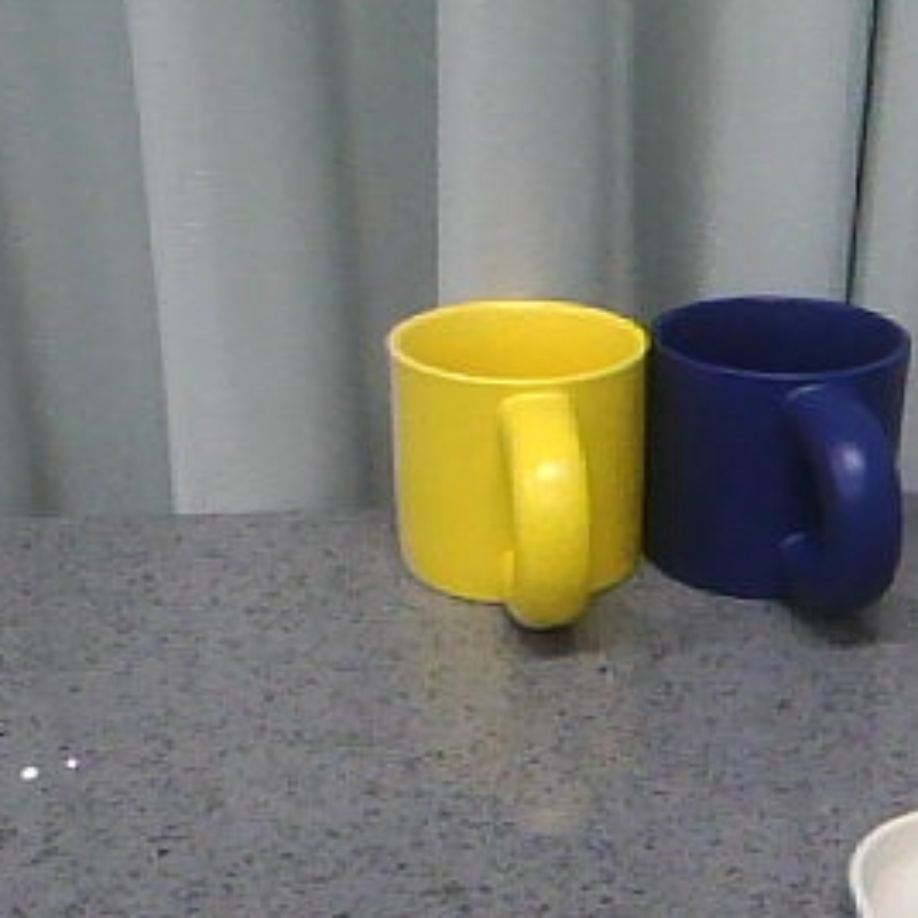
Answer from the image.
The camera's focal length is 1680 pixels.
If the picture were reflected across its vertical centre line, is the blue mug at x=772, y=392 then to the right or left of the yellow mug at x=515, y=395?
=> left
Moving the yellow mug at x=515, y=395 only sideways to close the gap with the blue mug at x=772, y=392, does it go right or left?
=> right
